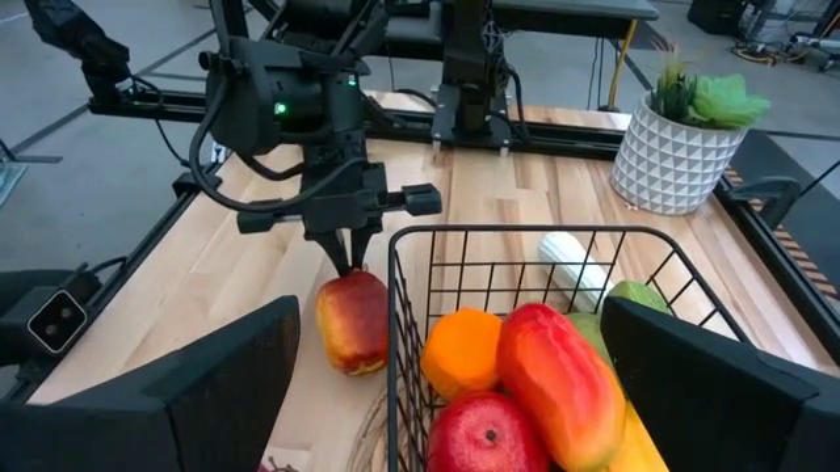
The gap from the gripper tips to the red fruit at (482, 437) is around 181 millimetres.
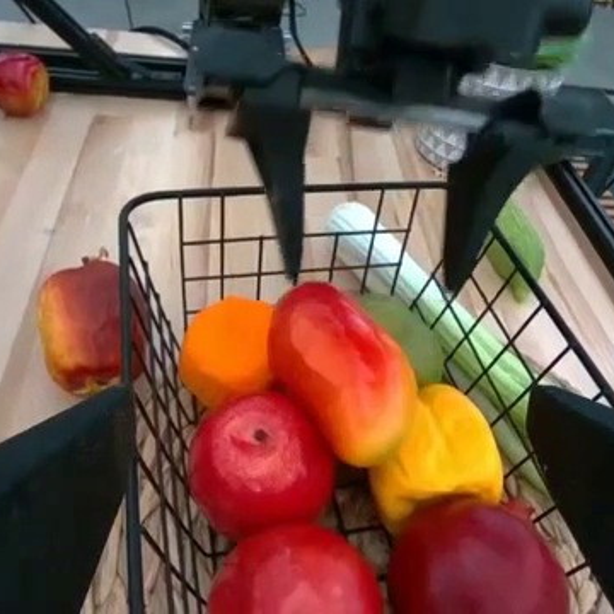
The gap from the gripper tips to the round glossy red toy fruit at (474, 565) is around 179 millimetres.
